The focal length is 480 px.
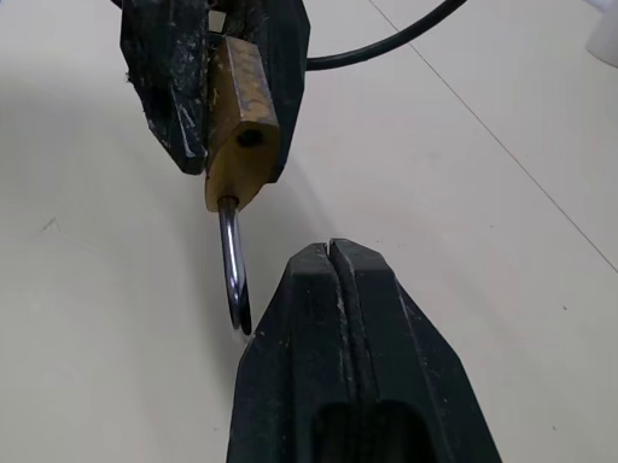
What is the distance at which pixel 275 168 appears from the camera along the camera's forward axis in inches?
3.69

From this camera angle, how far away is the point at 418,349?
2.61 inches

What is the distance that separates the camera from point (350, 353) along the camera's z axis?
66mm

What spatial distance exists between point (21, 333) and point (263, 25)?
0.187 meters

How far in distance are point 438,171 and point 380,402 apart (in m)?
0.301

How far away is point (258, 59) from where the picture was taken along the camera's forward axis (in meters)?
0.091

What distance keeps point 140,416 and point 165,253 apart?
0.281 ft

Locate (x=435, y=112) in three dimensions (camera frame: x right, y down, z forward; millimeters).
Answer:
(102, -97, 390)

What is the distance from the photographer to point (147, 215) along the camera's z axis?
0.266 meters

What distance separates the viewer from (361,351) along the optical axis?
6.6 cm

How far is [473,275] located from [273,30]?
224 mm

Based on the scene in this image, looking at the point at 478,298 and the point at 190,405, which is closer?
the point at 190,405

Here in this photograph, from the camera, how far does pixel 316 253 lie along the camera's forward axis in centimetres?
8.5

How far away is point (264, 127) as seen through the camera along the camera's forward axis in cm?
8.4

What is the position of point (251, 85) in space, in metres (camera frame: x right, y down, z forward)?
(-0.011, -0.027, 0.086)

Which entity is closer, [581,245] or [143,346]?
[143,346]

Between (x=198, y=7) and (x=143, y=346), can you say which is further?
(x=143, y=346)
